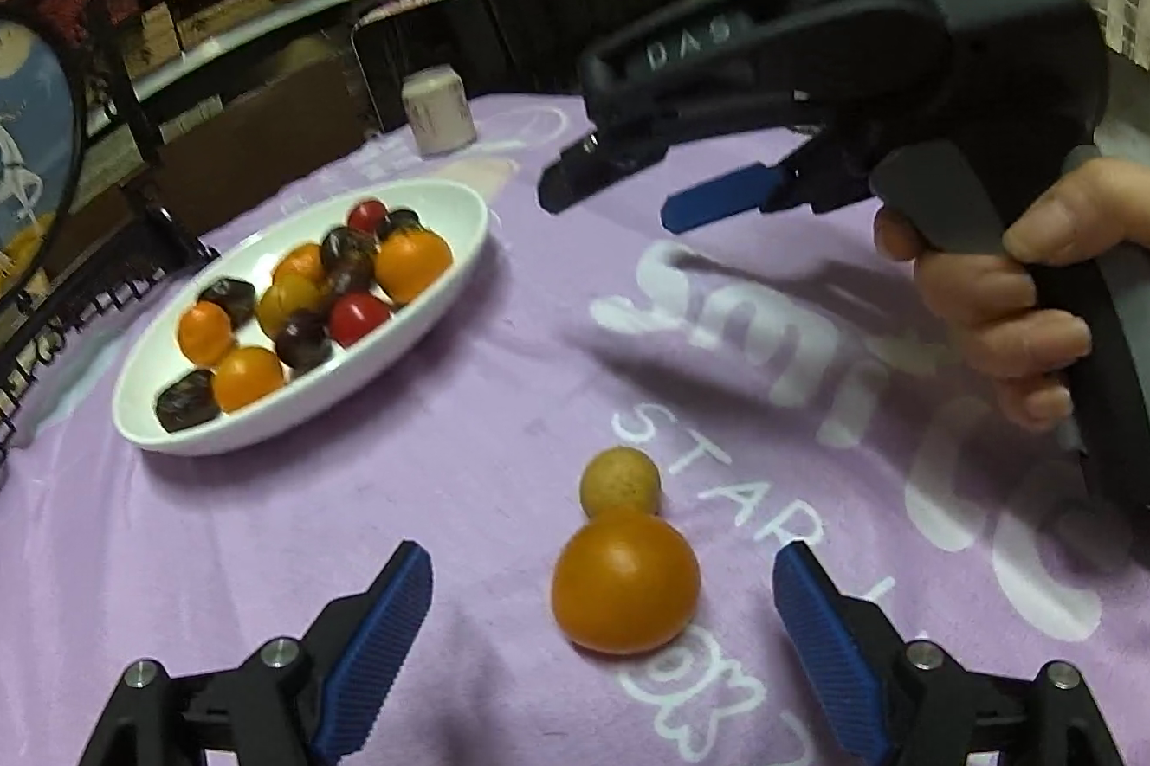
Question: In the camera view, does sliding the small yellow fruit seen at (622,478) away from the dark fruit seen at (189,404) mean moving it left or right? Return JSON.
Answer: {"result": "right"}

Question: If this photo were rotated 180 degrees, which would then sit nearer the bottom edge, the dark fruit seen at (189,404) or the orange seen at (626,580)? Return JSON.
Answer: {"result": "the dark fruit"}

Question: If a robot that mixes up left and right were told to grab the one on the right in this view, which of the small yellow fruit seen at (622,478) or the dark fruit seen at (189,404) would it grab? Return JSON.
Answer: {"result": "the dark fruit"}

